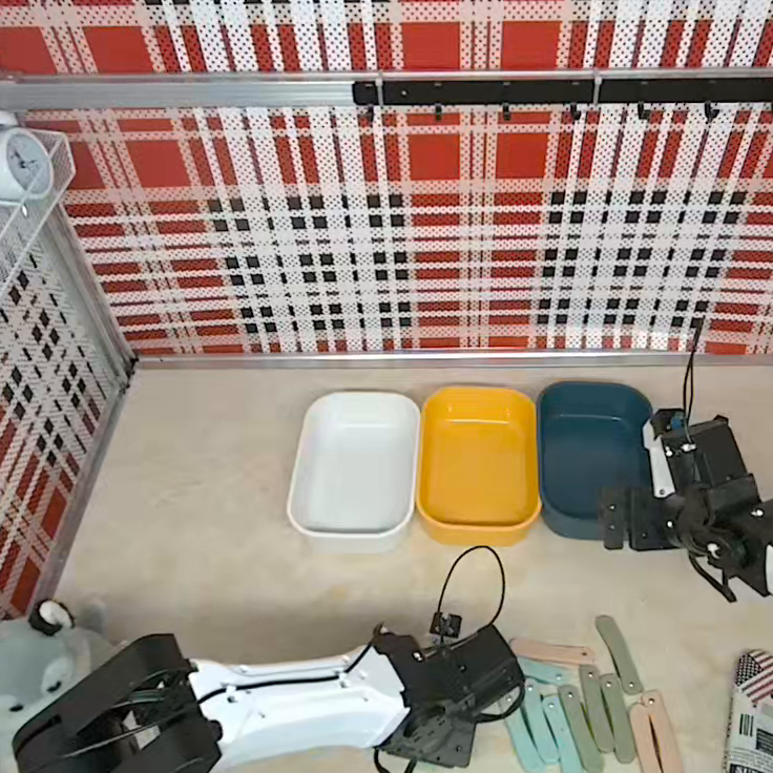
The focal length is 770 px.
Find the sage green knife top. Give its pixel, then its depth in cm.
(605, 625), 95.3 cm
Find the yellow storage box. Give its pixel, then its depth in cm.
(477, 479), 108.5 cm
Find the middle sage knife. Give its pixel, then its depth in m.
(592, 701), 0.881 m
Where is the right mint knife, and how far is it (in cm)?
(572, 771), 83.5 cm
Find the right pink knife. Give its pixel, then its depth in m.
(660, 755), 0.840 m
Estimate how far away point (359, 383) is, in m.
1.221
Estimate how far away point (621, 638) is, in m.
0.935
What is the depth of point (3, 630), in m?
0.721
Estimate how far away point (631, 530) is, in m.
0.803
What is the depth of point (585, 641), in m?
0.939
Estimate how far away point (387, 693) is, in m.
0.573
